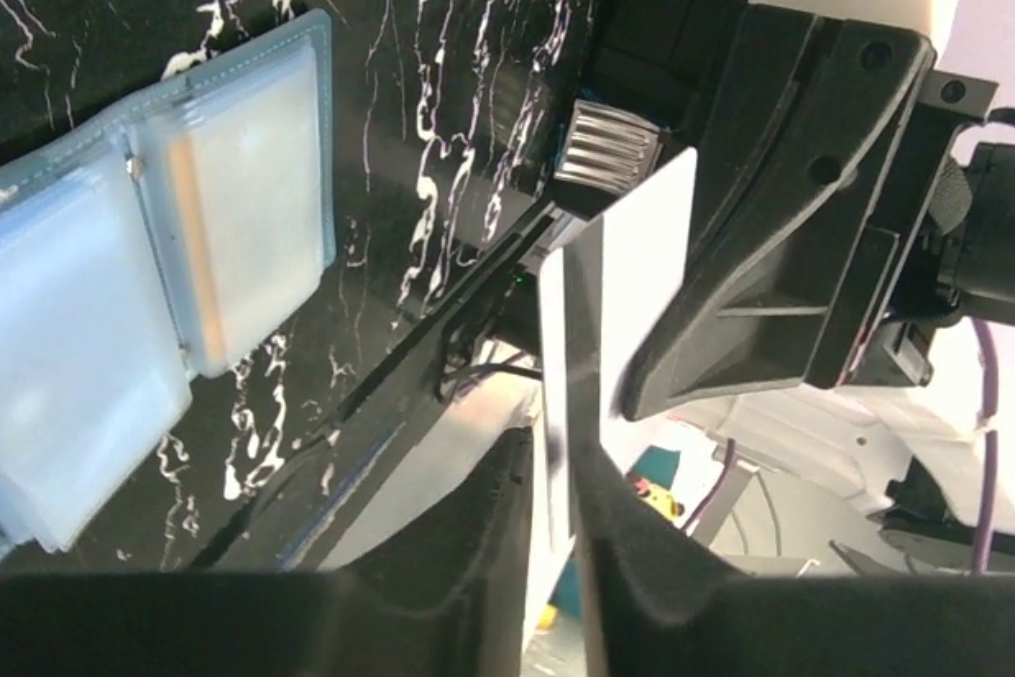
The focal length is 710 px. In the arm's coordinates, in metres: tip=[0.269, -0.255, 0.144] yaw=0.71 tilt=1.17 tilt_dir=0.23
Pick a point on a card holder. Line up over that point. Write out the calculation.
Card holder: at (91, 276)
Going straight down, the gripper lands at: (96, 221)
Gap right in the picture ≈ -0.012 m
Gap up in the picture ≈ -0.007 m
Picture right, in the arm's axes = (cos(yaw), sin(yaw)) = (cos(0.71), sin(0.71)) = (0.758, 0.652)
Picture up, in the arm's axes = (-sin(yaw), cos(yaw)) = (-0.652, 0.758)
Move = gap right * picture right + gap up * picture up = -0.012 * (0.758, 0.652) + (-0.007) * (-0.652, 0.758) = (-0.005, -0.013) m
Goal = tip + move = (0.269, -0.255) + (-0.005, -0.013) = (0.264, -0.268) m
Distance to move = sqrt((-0.005)^2 + (-0.013)^2) = 0.014 m
Lined up before the move (within 0.02 m)? 0.014 < 0.02, so yes
